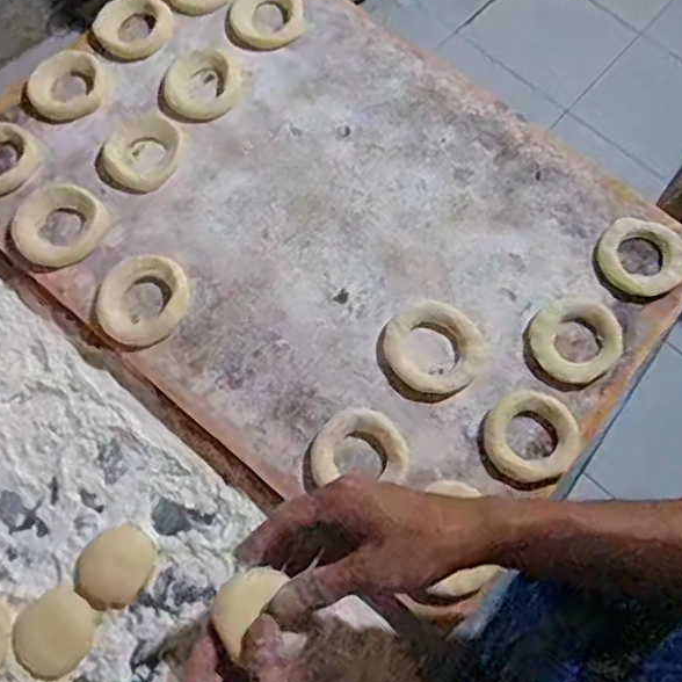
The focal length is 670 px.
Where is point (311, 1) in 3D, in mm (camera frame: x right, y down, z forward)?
(-31, -353, 681)

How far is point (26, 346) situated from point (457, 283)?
37.4cm

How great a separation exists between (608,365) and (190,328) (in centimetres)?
35.4

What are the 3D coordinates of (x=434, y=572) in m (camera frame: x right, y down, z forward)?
(0.055, 0.135, 0.401)

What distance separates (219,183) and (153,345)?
6.37 inches

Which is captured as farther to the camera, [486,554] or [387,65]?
[387,65]

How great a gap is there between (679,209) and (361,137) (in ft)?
3.051

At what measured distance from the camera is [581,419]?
560 millimetres

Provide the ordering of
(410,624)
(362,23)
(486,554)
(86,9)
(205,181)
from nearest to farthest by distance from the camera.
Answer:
(486,554) → (410,624) → (205,181) → (362,23) → (86,9)

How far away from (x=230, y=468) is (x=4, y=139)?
1.202 ft

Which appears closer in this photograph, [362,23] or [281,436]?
[281,436]

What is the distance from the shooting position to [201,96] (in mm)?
636

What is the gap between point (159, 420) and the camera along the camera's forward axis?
0.565 metres

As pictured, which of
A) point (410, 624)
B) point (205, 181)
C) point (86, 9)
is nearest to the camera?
point (410, 624)

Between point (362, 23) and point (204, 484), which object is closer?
point (204, 484)

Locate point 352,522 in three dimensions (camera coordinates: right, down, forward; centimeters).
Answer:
(0.7, 10.9, 41.4)

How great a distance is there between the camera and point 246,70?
65.5cm

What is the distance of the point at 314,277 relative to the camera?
587 millimetres

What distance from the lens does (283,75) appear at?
65.7 centimetres

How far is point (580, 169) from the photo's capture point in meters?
0.630

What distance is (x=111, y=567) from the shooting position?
0.528 metres

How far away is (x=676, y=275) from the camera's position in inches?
23.55

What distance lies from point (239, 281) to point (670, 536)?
1.234ft
